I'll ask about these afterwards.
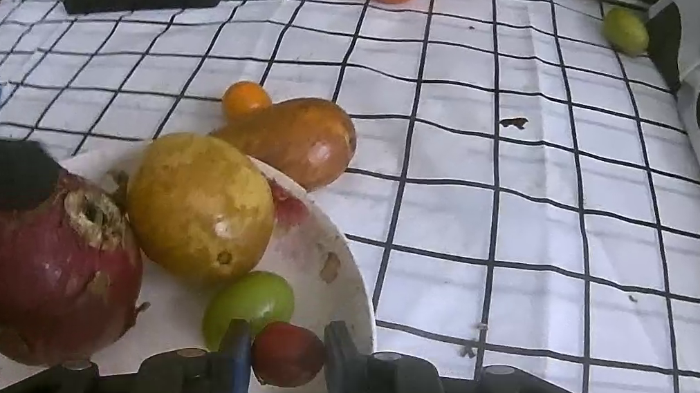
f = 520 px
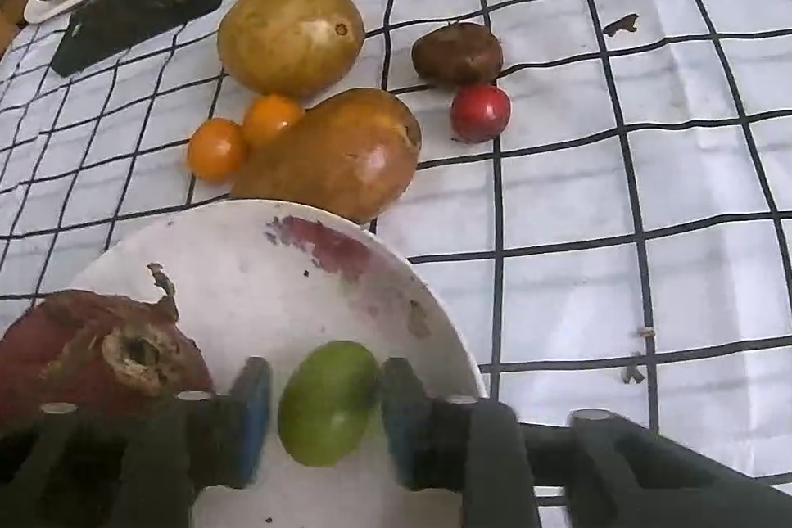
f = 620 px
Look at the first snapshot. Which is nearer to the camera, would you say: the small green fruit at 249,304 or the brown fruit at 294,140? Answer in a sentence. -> Between the small green fruit at 249,304 and the brown fruit at 294,140, the one more in the foreground is the small green fruit.
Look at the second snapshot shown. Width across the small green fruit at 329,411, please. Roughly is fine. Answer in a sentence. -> The width of the small green fruit at 329,411 is 3 centimeters.
